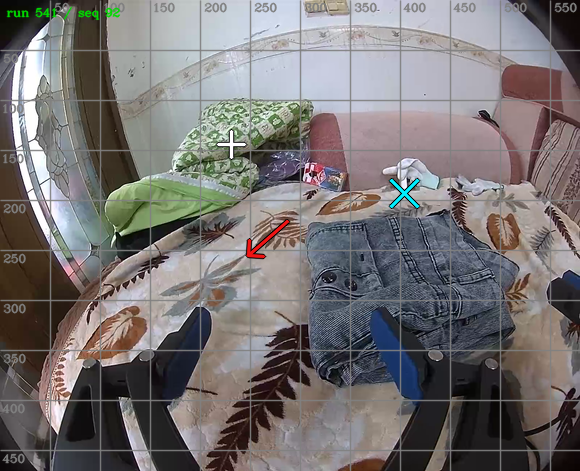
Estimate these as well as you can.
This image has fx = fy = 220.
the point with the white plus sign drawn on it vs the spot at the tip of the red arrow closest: spot at the tip of the red arrow
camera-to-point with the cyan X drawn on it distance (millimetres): 504
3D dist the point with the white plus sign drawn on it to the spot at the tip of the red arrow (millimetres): 337
